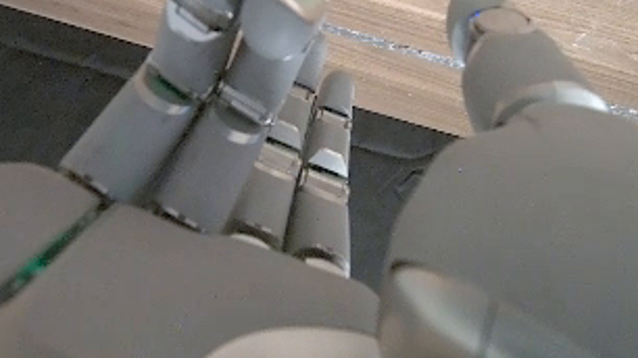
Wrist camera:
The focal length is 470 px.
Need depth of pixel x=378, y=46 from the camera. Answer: 41.3 centimeters.
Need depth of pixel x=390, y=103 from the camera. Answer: 59.4 centimeters.
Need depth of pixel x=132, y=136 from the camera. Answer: 9.4 centimeters.
